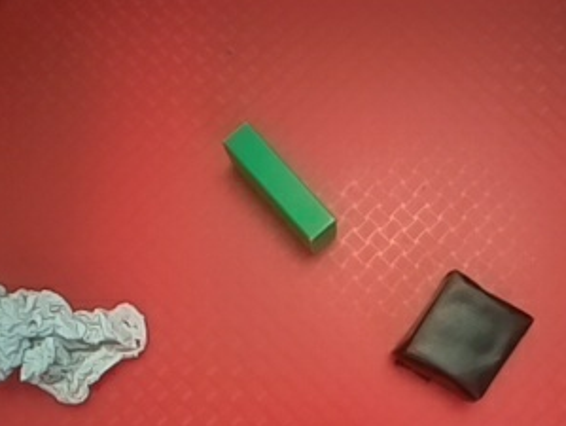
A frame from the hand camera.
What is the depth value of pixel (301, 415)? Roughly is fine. Roughly 30 centimetres.
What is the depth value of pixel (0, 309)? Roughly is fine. Roughly 31 centimetres.
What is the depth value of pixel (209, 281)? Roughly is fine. Roughly 32 centimetres.
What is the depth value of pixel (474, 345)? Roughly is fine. Roughly 28 centimetres.
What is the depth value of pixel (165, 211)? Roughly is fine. Roughly 33 centimetres.
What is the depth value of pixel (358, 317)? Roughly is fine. Roughly 31 centimetres.
